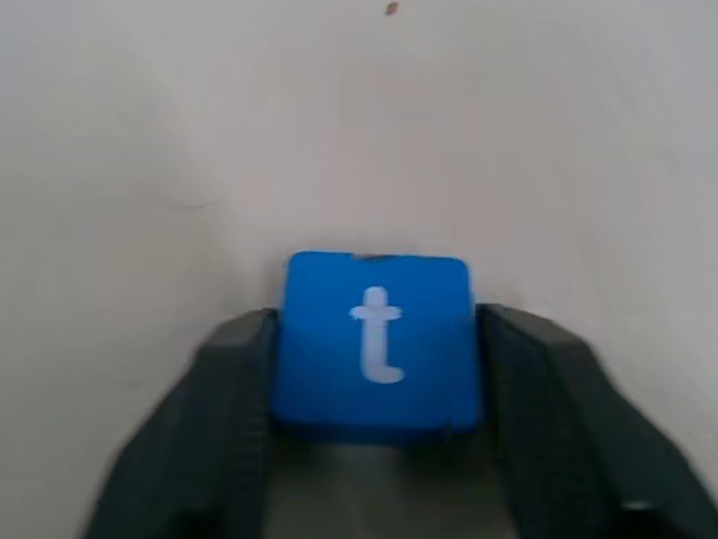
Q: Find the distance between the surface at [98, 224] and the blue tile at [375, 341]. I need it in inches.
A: Somewhere around 2.5 inches.
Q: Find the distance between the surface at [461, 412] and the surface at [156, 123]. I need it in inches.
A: Somewhere around 3.7 inches.
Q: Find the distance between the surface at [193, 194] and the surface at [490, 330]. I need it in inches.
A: Somewhere around 2.7 inches.
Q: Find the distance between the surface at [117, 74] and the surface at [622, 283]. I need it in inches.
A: Somewhere around 4.9 inches.
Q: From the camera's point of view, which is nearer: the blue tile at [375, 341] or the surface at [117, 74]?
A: The blue tile at [375, 341] is closer to the camera.
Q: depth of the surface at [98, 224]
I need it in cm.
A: Roughly 11.9 centimeters.
